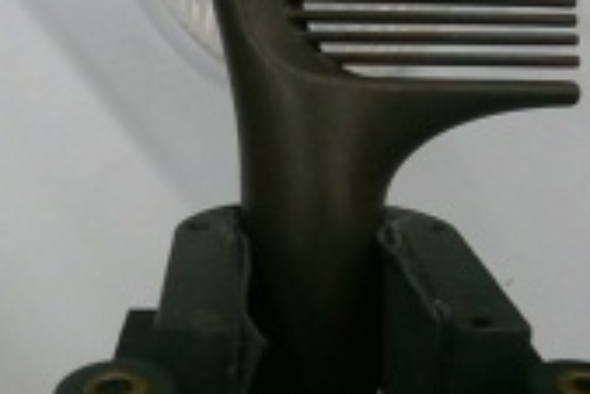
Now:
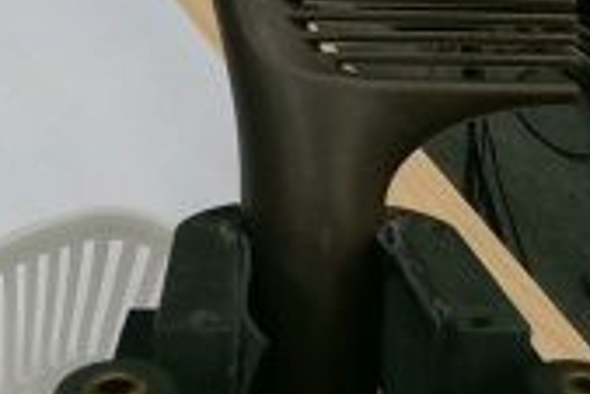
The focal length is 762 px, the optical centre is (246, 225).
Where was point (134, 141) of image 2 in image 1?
out of view
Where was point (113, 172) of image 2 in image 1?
out of view
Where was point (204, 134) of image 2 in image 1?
out of view
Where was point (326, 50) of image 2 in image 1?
moved
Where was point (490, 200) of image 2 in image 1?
out of view
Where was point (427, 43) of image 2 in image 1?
moved
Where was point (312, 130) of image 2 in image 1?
moved
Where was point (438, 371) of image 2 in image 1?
on the gripper
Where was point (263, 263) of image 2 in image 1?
on the gripper
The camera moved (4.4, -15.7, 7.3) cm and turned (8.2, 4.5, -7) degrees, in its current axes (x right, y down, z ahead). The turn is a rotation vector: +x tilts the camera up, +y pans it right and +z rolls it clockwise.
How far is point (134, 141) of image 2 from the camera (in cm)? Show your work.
Match in image 1: out of view, so can't triangulate
Estimated depth ≈ 35.4 cm
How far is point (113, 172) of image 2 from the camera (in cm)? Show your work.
Match in image 1: out of view, so can't triangulate
Estimated depth ≈ 33.9 cm
